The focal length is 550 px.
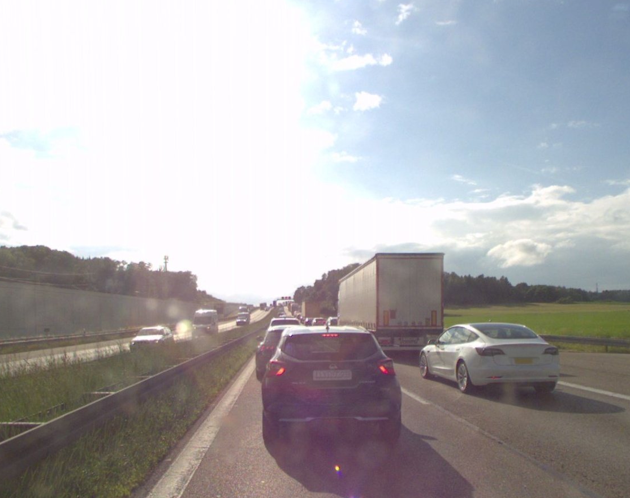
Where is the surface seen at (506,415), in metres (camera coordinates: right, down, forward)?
(3.01, 2.59, 8.65)

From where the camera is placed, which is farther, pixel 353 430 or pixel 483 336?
pixel 483 336

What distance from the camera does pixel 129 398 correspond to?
6.79 metres

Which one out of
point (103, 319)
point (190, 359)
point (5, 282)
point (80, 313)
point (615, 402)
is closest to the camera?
point (615, 402)

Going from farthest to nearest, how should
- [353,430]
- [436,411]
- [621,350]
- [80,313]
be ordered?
1. [80,313]
2. [621,350]
3. [436,411]
4. [353,430]

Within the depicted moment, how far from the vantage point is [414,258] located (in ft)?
70.0

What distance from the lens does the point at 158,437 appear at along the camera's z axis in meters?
6.43

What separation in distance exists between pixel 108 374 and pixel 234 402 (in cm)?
293

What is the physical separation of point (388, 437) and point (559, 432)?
8.13 feet

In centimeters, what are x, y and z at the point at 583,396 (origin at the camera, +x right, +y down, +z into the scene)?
(513, 282, 1068)

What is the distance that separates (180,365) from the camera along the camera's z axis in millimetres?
10139

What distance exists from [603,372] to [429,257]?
7816 millimetres

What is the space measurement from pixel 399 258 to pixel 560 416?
43.5 ft

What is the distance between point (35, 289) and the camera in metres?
53.3

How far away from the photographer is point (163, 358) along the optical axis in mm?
10735

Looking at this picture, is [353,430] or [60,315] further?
[60,315]

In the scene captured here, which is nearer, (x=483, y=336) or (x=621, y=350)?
(x=483, y=336)

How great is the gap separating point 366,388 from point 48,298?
57558mm

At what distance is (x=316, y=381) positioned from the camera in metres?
6.41

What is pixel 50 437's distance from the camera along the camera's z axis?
430 cm

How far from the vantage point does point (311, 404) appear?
634 centimetres

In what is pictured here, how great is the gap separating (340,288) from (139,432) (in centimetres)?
2860

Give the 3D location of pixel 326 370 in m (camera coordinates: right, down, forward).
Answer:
(0.12, 1.44, 6.47)
